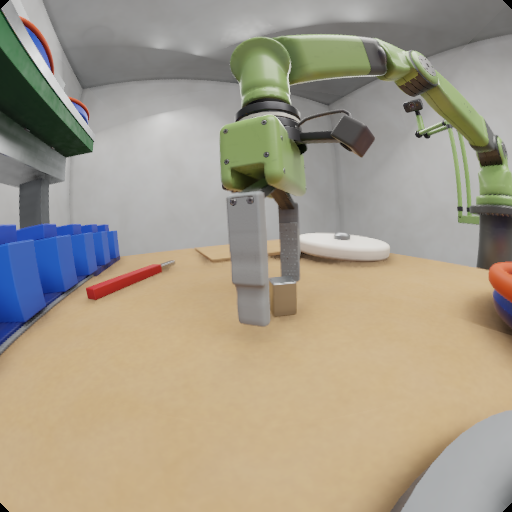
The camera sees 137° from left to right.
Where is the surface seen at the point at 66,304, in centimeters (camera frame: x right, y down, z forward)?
(-28.2, 7.2, 22.5)

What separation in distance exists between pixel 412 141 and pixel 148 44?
2.577 m

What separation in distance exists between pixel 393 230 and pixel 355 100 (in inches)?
65.88

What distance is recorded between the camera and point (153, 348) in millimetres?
148

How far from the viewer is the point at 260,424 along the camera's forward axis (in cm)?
8.1

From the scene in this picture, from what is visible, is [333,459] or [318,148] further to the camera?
[318,148]

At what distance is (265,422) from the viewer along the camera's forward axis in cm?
8.2

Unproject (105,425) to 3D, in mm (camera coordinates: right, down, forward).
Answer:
(-78, 88, 66)

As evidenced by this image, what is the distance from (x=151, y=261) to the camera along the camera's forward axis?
61.3cm

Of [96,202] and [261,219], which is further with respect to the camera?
[96,202]

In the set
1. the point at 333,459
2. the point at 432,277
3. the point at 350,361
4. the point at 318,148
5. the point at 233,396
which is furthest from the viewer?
the point at 318,148

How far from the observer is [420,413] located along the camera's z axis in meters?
0.064

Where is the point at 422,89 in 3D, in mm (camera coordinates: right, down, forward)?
(264, -264, 190)

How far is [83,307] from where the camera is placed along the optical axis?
0.724 feet

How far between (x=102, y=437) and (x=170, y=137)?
224.4 centimetres

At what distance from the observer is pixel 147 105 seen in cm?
159.6

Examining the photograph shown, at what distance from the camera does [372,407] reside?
0.079 metres

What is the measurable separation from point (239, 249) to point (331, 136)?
11.3 centimetres

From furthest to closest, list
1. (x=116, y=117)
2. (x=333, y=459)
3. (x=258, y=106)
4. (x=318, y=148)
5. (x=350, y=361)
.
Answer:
1. (x=318, y=148)
2. (x=116, y=117)
3. (x=258, y=106)
4. (x=350, y=361)
5. (x=333, y=459)

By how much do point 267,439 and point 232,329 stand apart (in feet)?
0.376

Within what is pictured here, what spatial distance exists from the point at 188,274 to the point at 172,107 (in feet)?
7.061

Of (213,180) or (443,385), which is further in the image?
(213,180)

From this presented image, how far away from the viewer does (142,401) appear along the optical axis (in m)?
0.090
